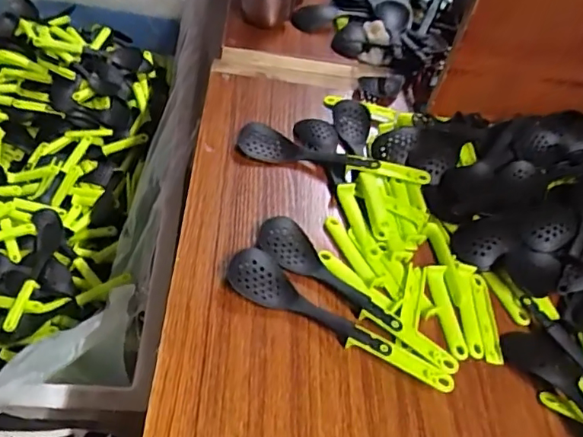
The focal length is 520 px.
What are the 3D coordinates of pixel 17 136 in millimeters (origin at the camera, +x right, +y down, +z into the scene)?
(-455, -136, 871)

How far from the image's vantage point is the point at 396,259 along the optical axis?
1.412 ft

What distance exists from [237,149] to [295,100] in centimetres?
10.6

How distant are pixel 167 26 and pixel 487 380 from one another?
0.957 metres

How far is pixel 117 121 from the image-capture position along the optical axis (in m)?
0.939

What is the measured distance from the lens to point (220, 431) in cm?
32.5

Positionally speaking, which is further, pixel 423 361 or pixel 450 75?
pixel 450 75

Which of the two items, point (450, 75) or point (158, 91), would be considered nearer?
point (450, 75)

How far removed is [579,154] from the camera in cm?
52.9

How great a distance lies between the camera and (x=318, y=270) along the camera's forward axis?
1.359 ft

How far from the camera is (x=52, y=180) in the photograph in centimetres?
83.4

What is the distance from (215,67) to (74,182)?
422mm

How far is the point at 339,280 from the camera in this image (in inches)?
16.23

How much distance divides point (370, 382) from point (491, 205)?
0.210 m

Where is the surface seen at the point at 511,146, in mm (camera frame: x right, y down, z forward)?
(221, -72, 525)

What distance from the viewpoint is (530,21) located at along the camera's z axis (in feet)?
1.569

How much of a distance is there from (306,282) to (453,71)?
272 mm

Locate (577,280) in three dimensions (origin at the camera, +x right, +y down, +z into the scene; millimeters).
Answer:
(239, 52, 437)

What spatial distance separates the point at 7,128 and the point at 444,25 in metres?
0.695

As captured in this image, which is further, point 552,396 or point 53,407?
point 53,407

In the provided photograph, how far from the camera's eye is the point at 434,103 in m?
0.557

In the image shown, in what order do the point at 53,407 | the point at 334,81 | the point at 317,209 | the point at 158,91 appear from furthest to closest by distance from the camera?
1. the point at 158,91
2. the point at 334,81
3. the point at 53,407
4. the point at 317,209

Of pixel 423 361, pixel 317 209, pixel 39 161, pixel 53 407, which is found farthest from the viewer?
pixel 39 161
